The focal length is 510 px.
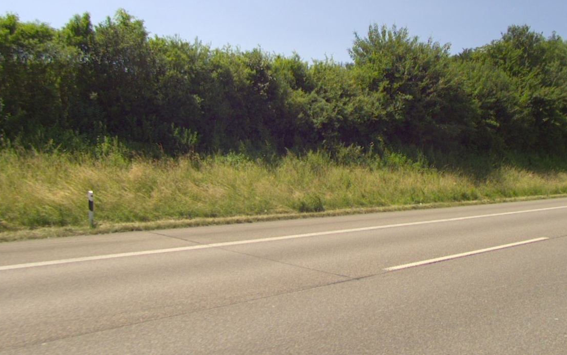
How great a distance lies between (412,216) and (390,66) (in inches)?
727

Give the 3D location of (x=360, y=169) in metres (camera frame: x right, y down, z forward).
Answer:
(3.91, -0.38, 25.54)

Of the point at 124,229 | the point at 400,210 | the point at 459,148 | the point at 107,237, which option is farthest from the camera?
the point at 459,148

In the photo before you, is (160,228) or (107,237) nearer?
(107,237)

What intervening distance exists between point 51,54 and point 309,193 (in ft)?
37.1

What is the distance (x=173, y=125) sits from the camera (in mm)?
20511

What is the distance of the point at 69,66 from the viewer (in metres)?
19.5

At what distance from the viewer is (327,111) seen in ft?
90.2

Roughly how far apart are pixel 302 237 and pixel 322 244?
1115mm

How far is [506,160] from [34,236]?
3627 centimetres

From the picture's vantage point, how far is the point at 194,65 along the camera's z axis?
23.0 meters

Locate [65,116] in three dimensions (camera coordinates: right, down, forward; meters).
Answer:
(-8.28, -2.24, 19.17)

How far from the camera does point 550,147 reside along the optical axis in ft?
163

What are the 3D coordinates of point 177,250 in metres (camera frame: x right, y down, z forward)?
(-1.99, 1.30, 9.46)

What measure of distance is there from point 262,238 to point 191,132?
1054 cm

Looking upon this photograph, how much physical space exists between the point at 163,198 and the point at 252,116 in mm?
9432

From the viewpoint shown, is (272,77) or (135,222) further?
(272,77)

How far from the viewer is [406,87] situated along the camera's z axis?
1303 inches

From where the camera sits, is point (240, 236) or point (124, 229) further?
point (124, 229)

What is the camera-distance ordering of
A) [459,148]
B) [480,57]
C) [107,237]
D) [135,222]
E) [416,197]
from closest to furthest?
[107,237], [135,222], [416,197], [459,148], [480,57]

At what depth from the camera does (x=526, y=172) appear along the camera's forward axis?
36.7m

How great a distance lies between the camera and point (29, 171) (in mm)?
15341

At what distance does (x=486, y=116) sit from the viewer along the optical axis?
4114cm
